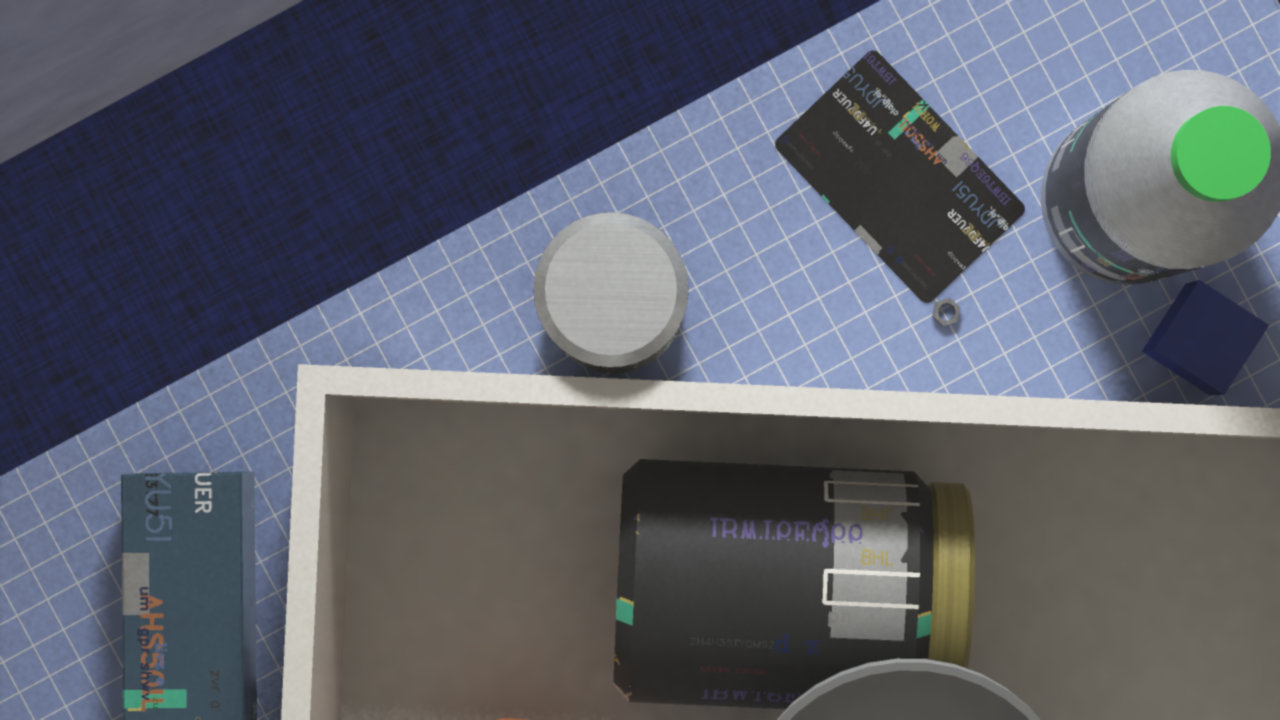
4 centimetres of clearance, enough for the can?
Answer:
No.
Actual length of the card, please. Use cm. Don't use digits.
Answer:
Nine centimetres.
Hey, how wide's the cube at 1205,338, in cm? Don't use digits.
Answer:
Three centimetres.
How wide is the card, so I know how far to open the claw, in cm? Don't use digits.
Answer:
Five centimetres.
